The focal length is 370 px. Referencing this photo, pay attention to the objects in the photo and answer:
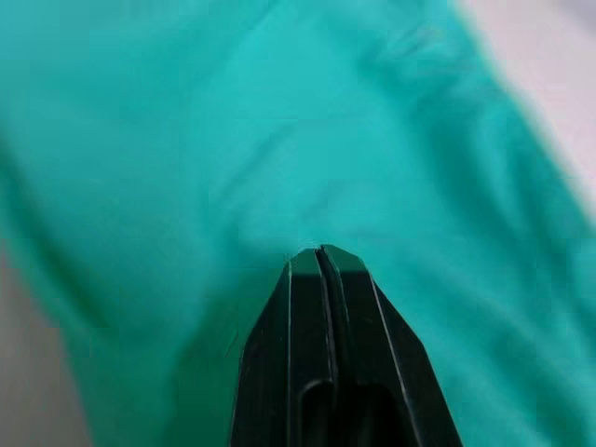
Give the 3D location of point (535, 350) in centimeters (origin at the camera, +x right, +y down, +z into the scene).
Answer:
(7.4, 4.0, 11.2)

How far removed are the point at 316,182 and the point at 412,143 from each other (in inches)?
2.07

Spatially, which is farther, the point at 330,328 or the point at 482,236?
the point at 482,236

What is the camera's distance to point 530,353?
0.11 m

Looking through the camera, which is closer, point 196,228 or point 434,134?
point 196,228

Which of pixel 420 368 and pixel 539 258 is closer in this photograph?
pixel 420 368

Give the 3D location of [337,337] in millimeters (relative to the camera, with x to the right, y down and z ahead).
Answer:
(7, 20, 63)

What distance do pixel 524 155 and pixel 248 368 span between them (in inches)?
5.94

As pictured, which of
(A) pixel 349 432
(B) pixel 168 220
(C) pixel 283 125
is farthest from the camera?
(C) pixel 283 125

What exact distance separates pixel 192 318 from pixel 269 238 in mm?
31

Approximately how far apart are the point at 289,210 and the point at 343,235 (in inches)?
0.74

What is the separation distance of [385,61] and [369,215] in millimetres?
84

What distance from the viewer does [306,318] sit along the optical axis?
0.07m

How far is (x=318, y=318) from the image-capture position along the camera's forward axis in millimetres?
66

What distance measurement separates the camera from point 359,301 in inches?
2.68

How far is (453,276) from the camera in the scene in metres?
0.12

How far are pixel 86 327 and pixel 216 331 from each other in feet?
0.09

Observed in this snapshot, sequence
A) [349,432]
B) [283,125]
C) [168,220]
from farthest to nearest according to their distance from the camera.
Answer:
[283,125] > [168,220] > [349,432]

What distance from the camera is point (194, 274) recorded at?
93 mm

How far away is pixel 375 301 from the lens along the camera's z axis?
69mm

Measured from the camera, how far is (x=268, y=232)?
0.11 meters

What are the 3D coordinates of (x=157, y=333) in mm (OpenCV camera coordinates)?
(-33, 26, 84)

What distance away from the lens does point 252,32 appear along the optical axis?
15.1cm
